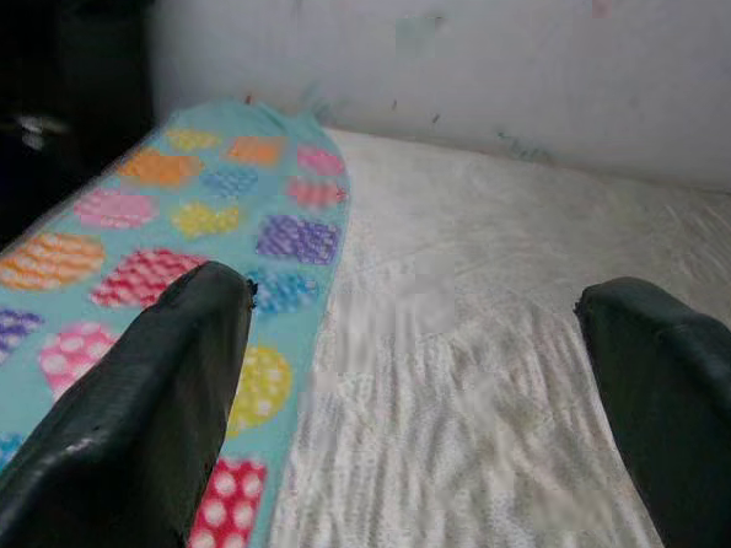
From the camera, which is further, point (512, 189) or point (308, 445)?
point (512, 189)

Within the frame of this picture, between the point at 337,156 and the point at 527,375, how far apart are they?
27.37 inches

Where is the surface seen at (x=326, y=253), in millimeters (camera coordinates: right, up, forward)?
(-64, 33, 825)

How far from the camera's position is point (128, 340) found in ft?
0.225

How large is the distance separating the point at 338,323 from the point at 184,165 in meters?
0.534

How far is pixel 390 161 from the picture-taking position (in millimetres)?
1184

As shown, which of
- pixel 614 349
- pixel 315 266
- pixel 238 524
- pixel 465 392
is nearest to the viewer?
pixel 614 349

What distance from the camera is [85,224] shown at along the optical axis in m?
0.800

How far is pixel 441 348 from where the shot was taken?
0.674 meters

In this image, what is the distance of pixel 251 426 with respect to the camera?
0.532 metres

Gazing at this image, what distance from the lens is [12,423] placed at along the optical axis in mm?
505

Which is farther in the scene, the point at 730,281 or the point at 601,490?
the point at 730,281

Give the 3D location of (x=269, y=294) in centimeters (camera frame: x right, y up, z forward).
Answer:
(-13.6, -2.9, 72.0)

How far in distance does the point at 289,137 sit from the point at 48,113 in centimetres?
50.1

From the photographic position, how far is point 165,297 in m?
0.080

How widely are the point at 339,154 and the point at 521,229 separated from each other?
45.3 centimetres

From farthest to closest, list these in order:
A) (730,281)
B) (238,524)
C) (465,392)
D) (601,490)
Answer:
(730,281) > (465,392) > (601,490) > (238,524)

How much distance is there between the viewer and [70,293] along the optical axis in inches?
26.48

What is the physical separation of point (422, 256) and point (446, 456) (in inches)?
15.66

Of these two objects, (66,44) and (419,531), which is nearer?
(419,531)

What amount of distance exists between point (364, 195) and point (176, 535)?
3.175 feet

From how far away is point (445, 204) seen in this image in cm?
103.8

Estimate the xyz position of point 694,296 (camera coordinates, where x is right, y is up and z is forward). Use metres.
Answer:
(0.582, -0.040, 0.871)
